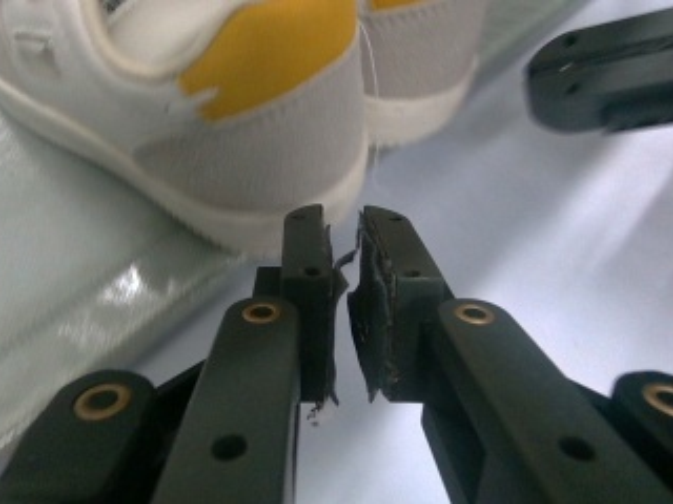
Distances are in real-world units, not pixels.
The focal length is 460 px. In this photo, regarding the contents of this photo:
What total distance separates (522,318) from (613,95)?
71mm

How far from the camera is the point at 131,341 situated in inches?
4.83

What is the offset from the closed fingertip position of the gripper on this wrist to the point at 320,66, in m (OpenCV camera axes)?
(-0.002, -0.034, -0.014)

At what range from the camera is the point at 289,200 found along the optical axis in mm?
119

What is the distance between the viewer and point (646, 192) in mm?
188

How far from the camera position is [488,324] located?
0.07 metres

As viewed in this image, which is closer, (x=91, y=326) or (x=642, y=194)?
(x=91, y=326)

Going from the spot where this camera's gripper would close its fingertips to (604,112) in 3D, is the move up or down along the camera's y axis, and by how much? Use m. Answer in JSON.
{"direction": "up", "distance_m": 0.033}

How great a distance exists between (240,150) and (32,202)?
0.08 metres

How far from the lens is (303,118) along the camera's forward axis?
10.0 centimetres

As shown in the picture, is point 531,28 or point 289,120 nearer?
point 289,120

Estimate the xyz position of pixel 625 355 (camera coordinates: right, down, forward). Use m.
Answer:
(0.095, 0.034, 0.154)

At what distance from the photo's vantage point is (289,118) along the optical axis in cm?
9.8

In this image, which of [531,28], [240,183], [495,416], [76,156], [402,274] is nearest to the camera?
[495,416]

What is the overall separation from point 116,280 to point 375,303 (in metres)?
0.08

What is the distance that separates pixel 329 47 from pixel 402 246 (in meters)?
0.04

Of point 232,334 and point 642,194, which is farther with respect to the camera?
point 642,194

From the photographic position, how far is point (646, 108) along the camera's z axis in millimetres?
121

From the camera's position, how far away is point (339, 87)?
101mm

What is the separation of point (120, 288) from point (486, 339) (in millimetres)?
105

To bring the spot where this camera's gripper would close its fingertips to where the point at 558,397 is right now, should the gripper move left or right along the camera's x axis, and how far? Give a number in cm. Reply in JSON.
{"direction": "right", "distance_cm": 2.8}

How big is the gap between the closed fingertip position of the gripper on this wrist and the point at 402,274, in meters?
0.03

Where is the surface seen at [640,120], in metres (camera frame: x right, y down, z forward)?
(0.082, -0.035, 0.126)

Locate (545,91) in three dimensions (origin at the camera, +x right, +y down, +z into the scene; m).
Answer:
(0.056, -0.043, 0.124)

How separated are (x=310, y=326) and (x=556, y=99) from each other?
93 millimetres

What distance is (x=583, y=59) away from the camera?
119mm

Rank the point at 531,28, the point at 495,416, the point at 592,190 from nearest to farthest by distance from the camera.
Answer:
1. the point at 495,416
2. the point at 592,190
3. the point at 531,28
